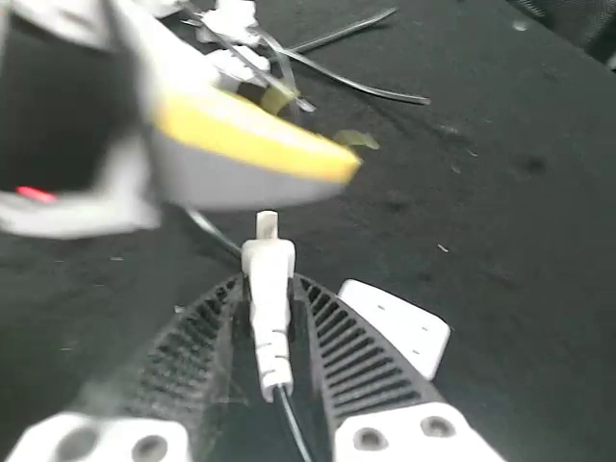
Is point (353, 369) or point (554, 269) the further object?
point (554, 269)

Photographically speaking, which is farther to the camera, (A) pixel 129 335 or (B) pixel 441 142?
(B) pixel 441 142

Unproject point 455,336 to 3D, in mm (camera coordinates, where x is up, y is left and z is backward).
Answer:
(-55, -75, -215)

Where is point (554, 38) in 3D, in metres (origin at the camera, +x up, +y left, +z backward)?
(0.156, -0.213, -0.369)

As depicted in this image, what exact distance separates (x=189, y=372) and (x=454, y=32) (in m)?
0.35

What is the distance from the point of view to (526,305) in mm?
230

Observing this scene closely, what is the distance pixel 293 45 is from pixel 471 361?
0.787 ft

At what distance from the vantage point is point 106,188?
0.328 feet

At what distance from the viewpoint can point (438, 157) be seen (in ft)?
0.91

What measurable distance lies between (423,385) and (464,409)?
133mm

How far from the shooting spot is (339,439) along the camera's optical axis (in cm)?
7.4

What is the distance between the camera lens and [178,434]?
7.2 centimetres

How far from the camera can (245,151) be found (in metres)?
0.10

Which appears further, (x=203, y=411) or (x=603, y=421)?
(x=603, y=421)

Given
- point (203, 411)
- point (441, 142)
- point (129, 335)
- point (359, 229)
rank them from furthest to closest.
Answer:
point (441, 142), point (359, 229), point (129, 335), point (203, 411)

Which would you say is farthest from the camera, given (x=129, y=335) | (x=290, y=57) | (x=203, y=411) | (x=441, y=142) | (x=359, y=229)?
(x=290, y=57)

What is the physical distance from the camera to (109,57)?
0.09 meters

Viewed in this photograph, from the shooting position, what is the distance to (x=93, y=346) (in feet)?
0.63

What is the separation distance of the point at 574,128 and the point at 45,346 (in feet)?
1.14

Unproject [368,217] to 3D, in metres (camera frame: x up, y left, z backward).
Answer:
(0.004, -0.037, -0.245)

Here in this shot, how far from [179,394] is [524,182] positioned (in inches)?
10.17

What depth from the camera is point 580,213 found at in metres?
0.27

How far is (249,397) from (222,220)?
0.293ft
